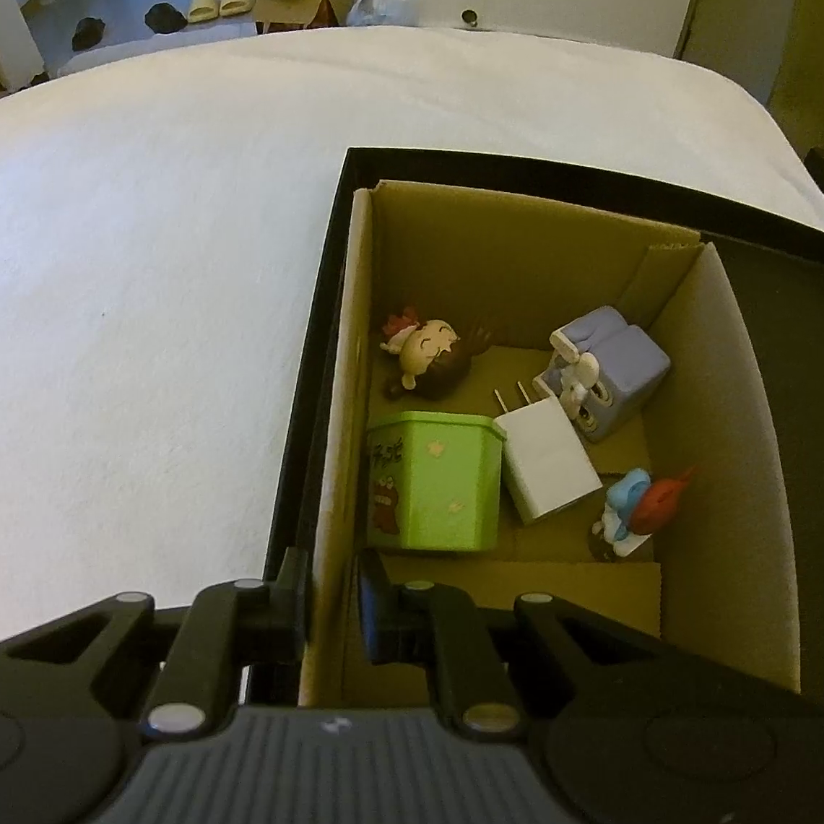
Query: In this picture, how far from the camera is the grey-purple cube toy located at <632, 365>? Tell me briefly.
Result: 206 mm from the camera.
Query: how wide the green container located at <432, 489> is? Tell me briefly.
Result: 49 mm
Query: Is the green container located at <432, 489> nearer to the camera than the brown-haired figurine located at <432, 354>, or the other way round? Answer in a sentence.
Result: The green container is in front.
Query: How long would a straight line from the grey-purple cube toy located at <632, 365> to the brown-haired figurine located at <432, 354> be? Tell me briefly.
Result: Around 89 mm.
